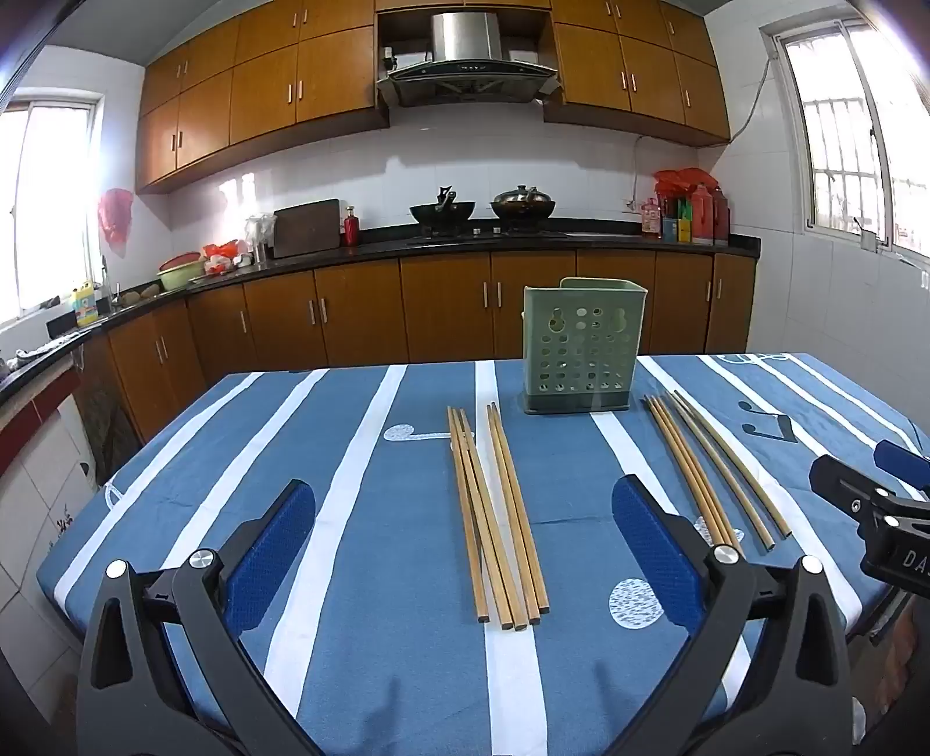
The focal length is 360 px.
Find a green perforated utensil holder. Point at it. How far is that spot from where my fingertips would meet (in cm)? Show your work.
Where the fingertips would meet: at (462, 471), depth ~ 13.1 cm
Green perforated utensil holder: at (582, 326), depth ~ 35.6 cm
Forward = object depth - fingertip depth = 35.6 - 13.1 = 22.5 cm
Right of the fingertips ~ 12.4 cm
Down from the fingertips ~ -8.8 cm
Total distance = sqrt(forward**2 + right**2 + down**2) = sqrt(22.5**2 + 12.4**2 + (-8.8)**2) = 27.2 cm
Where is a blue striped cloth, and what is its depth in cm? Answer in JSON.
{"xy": [369, 641], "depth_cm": 16.3}
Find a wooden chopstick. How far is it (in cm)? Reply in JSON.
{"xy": [453, 423], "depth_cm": 38.7}
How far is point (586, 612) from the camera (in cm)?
17.5
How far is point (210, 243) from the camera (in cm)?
178.1
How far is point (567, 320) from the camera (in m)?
0.352
